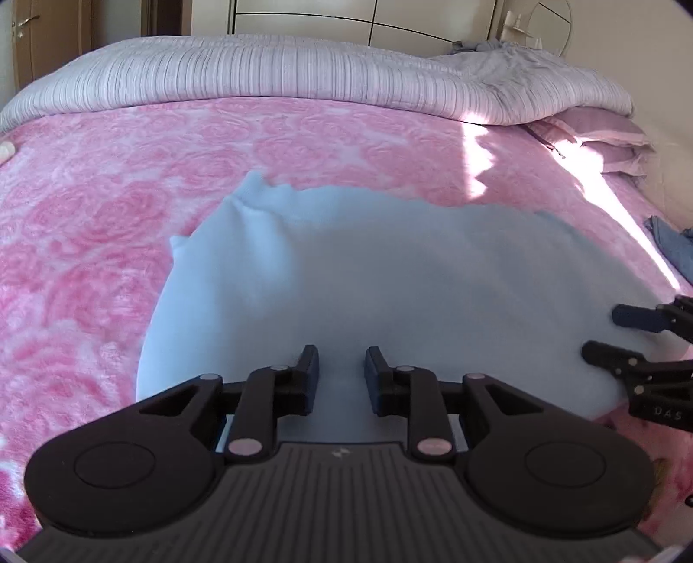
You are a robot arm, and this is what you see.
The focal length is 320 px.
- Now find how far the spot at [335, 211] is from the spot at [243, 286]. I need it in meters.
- The distance is about 0.114 meters.
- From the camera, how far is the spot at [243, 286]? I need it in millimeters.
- 187 millimeters or so.
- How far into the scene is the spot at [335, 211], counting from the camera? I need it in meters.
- Looks like 0.267 meters.
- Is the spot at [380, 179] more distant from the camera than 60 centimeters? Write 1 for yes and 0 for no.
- 0
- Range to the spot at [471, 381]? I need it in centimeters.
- 9.0 centimeters.
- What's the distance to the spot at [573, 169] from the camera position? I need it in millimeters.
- Roughly 647 millimeters.
